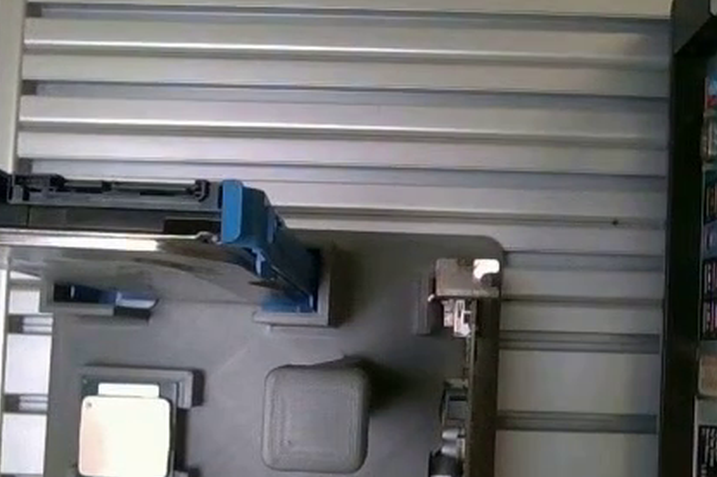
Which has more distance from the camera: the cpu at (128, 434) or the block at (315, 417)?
My answer is the cpu.
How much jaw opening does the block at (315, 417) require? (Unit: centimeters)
The block at (315, 417): about 2.9 centimeters.
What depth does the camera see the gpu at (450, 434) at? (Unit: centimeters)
It's about 26.1 centimeters away.
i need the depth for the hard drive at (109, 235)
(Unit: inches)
Its depth is about 7.2 inches.
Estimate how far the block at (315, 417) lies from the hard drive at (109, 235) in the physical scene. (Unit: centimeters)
roughly 7.4 centimeters
